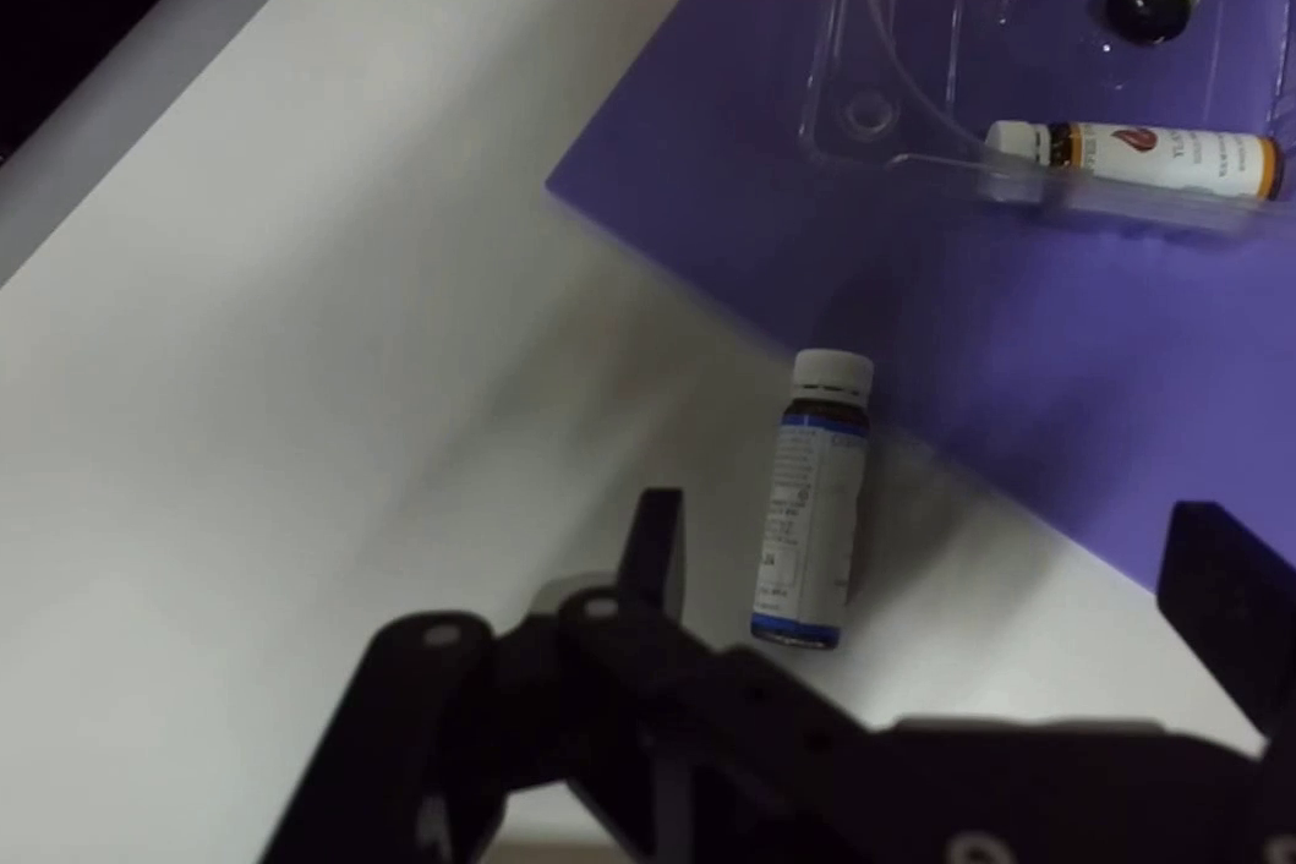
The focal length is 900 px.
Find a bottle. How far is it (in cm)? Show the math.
Pixel: (810, 510)
Edge pixels: (793, 647), (834, 350)
Size in the image = sqrt((834 - 793)^2 + (647 - 350)^2) = 300 px
Real size: about 7.8 cm
Depth = focal length * real size / size in the image = 900 * 7.8 / 300 = 23.4 cm
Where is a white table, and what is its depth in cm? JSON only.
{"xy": [279, 387], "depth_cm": 25.3}
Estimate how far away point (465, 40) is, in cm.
26.8
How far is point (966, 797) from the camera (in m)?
0.076
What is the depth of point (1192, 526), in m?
0.150
